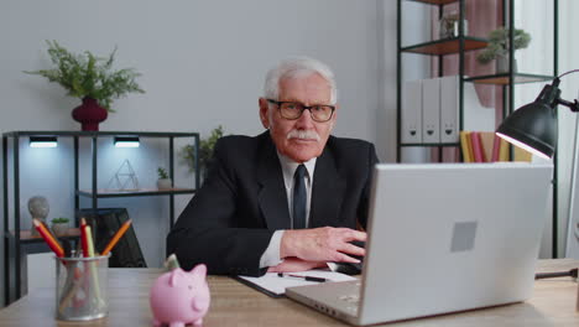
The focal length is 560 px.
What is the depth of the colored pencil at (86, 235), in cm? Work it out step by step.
Opposite edges: (82, 218), (89, 256)
Actual size across the view: about 6.7 cm
Size in pixels = sqrt((89 - 82)^2 + (256 - 218)^2) = 39 px
Distance from the camera = focal length * actual size / size in pixels = 560 * 6.7 / 39 = 96.2 cm
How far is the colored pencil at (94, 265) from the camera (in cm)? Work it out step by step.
Opposite edges: (86, 225), (99, 300)
Actual size across the view: about 13.0 cm
Size in pixels = sqrt((99 - 86)^2 + (300 - 225)^2) = 76 px
Distance from the camera = focal length * actual size / size in pixels = 560 * 13.0 / 76 = 95.8 cm
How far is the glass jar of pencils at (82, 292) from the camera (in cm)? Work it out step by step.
Opposite edges: (80, 256), (80, 321)
Actual size across the view: about 11.1 cm
Size in pixels = 321 - 256 = 65 px
Distance from the camera = focal length * actual size / size in pixels = 560 * 11.1 / 65 = 95.6 cm
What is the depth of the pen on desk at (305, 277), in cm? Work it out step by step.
Opposite edges: (277, 274), (326, 280)
Actual size across the view: about 11.2 cm
Size in pixels = sqrt((326 - 277)^2 + (280 - 274)^2) = 49 px
Distance from the camera = focal length * actual size / size in pixels = 560 * 11.2 / 49 = 128.0 cm
